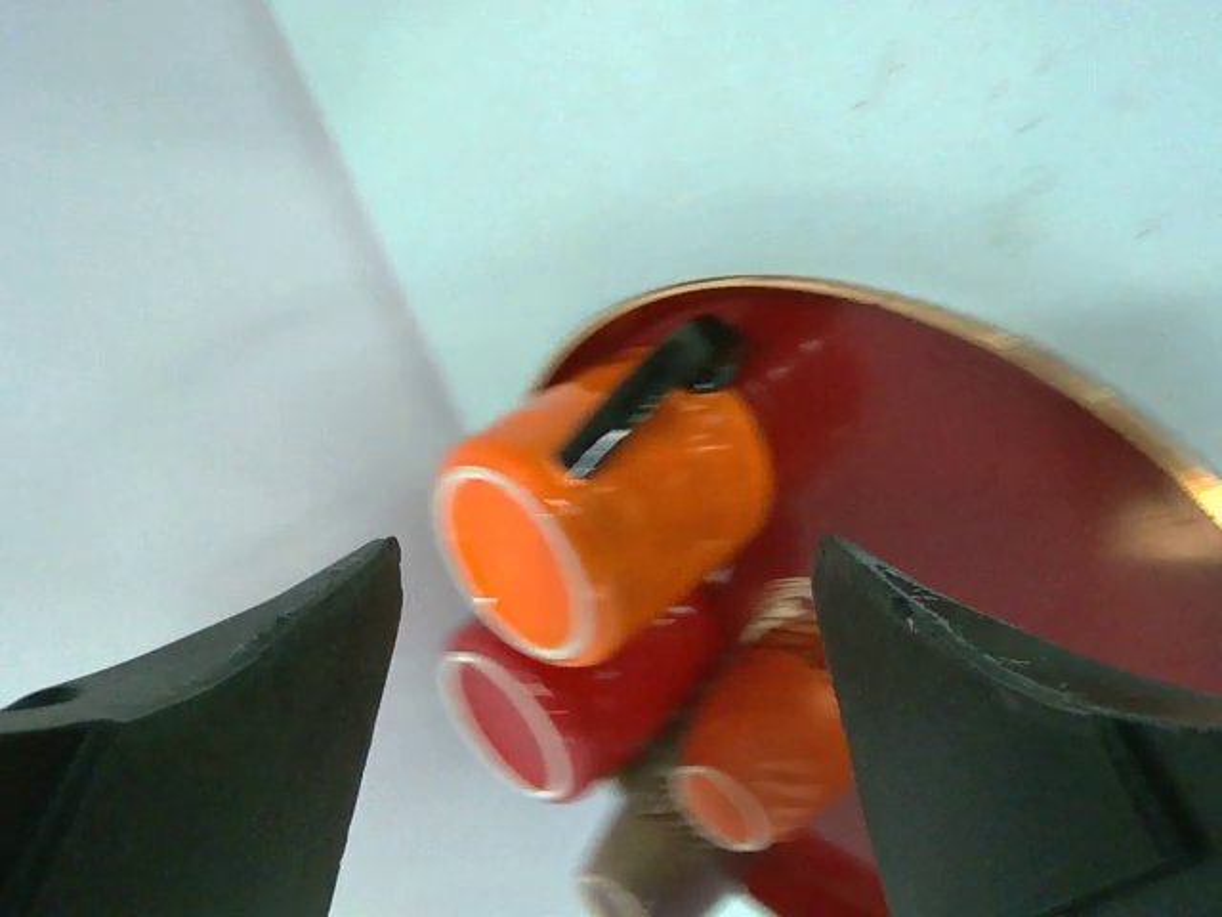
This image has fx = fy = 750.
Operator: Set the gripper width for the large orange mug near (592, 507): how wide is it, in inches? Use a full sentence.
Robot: Side to side, the width of the large orange mug near (592, 507) is about 3.1 inches.
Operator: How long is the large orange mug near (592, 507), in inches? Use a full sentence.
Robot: The actual length of the large orange mug near (592, 507) is close to 4.4 inches.
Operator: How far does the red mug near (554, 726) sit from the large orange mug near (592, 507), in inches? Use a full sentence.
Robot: Measured in 3D, the distance from the large orange mug near (592, 507) to the red mug near (554, 726) is 4.0 inches.
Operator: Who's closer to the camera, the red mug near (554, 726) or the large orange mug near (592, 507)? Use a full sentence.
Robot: Weighing the red mug near (554, 726) against the large orange mug near (592, 507) for camera distance, the nearer is the large orange mug.
